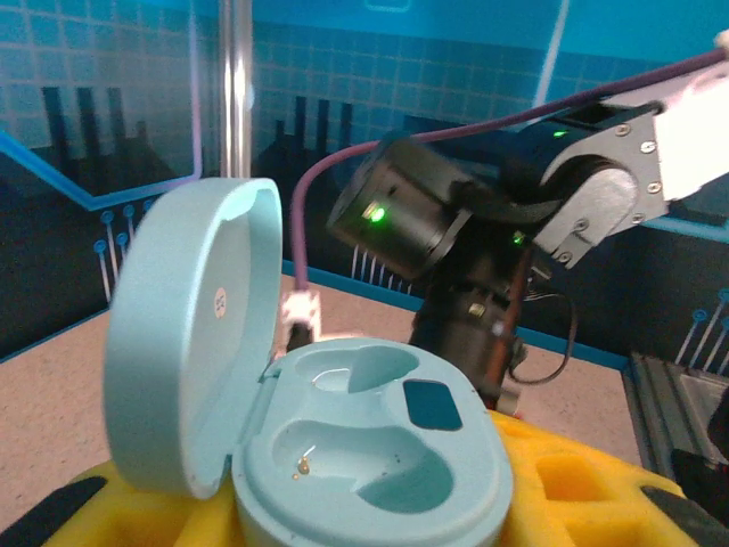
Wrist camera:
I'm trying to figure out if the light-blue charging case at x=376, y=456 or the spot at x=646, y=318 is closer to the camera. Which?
the light-blue charging case at x=376, y=456
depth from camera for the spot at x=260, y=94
around 764 mm
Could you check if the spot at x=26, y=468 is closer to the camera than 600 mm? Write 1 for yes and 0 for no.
1
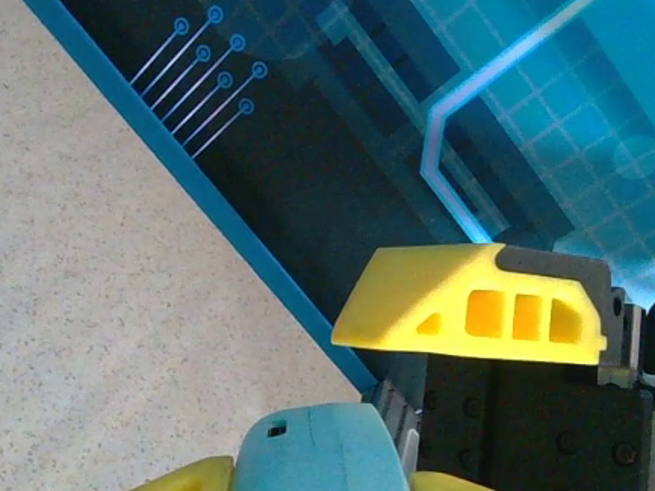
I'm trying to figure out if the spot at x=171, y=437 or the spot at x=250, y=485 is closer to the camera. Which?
the spot at x=250, y=485
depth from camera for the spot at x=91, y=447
around 393 mm
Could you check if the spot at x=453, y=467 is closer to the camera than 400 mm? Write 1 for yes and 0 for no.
1
